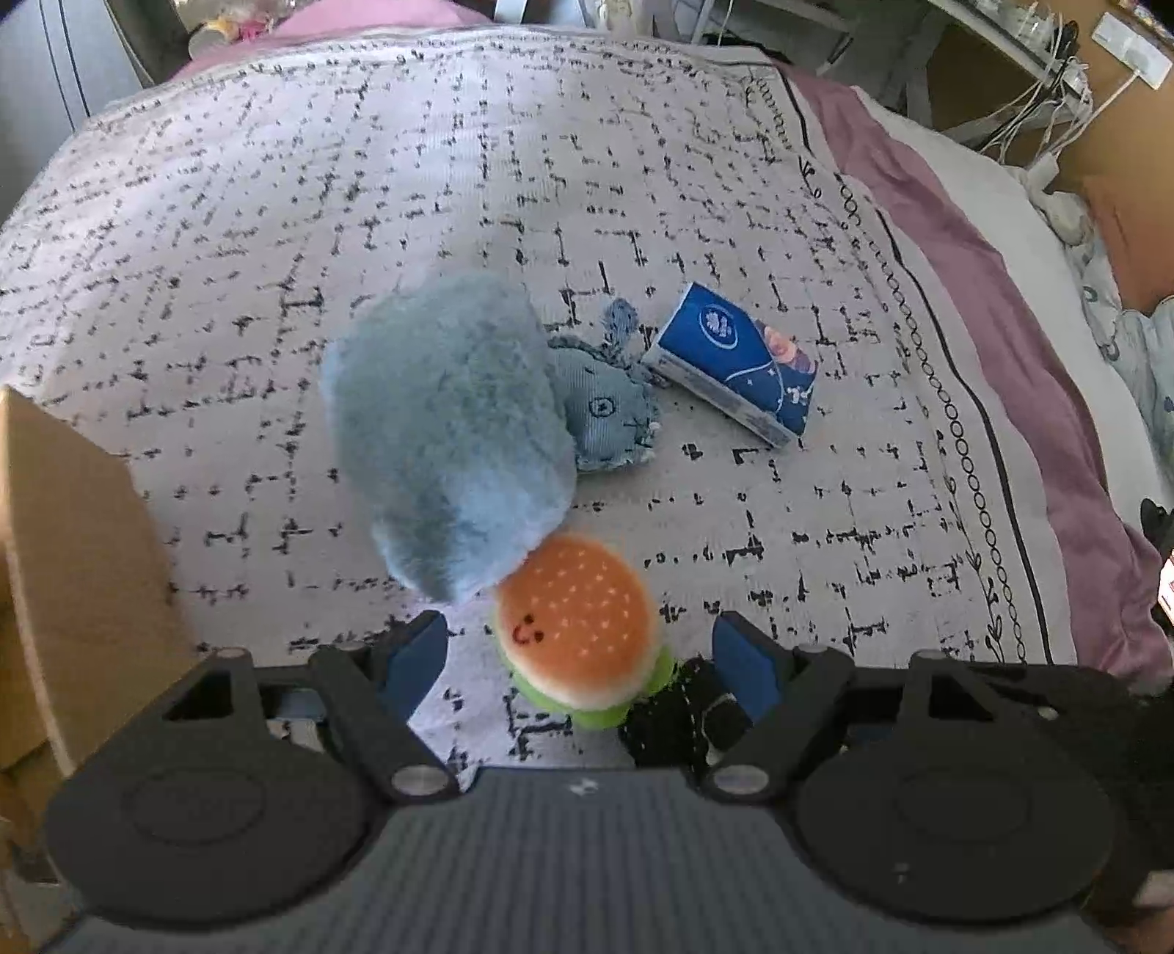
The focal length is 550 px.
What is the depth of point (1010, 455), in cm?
26.9
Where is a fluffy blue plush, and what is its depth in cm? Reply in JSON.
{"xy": [448, 434], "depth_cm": 13.2}
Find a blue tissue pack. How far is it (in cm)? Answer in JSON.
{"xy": [740, 362], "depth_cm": 21.3}
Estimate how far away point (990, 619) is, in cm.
22.0
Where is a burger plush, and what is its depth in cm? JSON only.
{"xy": [579, 620], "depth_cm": 14.1}
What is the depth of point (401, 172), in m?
0.279
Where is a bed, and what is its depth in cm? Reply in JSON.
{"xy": [733, 514], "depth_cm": 21.4}
